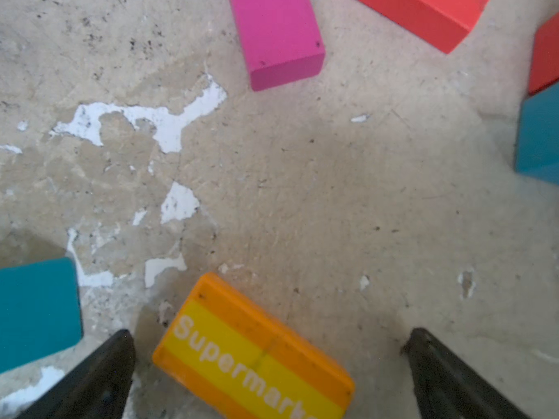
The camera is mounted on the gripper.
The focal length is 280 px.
If you convert top-origin pixel y to y-up coordinates using y' = height - y, which has the larger y', the orange block at (245, 363) or the magenta bar?
a. the magenta bar
b. the orange block
Answer:
a.
In standard image coordinates, where y grows downward, which of the magenta bar or the orange block at (245, 363) has the smaller y value?
a. the magenta bar
b. the orange block
Answer:
a.
